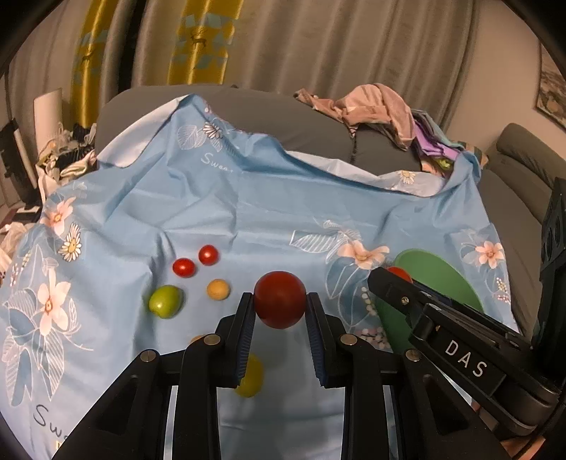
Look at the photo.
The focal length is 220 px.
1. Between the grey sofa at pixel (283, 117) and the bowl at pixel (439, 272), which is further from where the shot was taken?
grey sofa
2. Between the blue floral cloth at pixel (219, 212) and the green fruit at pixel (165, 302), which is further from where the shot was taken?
blue floral cloth
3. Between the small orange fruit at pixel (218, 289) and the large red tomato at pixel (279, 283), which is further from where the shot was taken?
small orange fruit
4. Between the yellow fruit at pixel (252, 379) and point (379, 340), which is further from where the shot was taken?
point (379, 340)
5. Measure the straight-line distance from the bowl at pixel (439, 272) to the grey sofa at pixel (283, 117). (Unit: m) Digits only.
0.516
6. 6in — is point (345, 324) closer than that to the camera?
no
